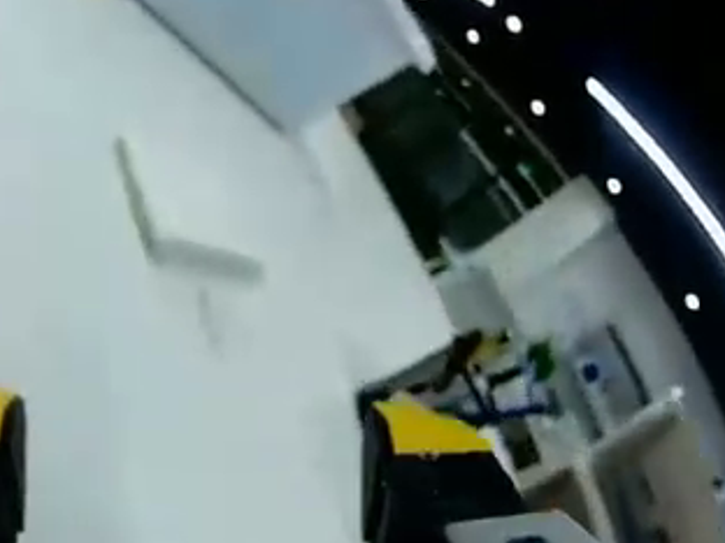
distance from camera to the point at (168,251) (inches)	10.0
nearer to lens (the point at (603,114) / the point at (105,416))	point at (105,416)
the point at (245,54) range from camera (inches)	21.2
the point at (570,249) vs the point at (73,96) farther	point at (570,249)
